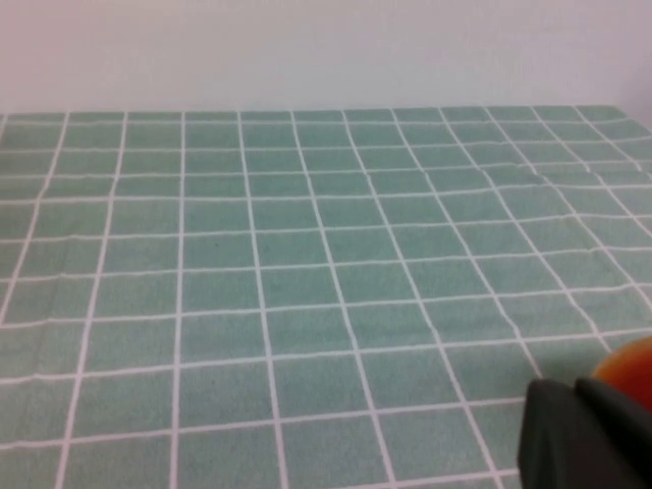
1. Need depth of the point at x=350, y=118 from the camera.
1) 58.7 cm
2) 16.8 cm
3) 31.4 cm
1) 58.7 cm
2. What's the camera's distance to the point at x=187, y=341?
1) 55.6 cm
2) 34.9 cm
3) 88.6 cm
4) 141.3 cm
2) 34.9 cm
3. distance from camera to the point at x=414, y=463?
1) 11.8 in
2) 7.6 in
1) 11.8 in
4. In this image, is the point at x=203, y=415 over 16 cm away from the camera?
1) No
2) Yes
2) Yes
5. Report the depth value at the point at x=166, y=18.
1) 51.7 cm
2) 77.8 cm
1) 51.7 cm
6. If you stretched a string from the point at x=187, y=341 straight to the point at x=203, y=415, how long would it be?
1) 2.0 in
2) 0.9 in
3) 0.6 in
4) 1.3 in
1) 2.0 in
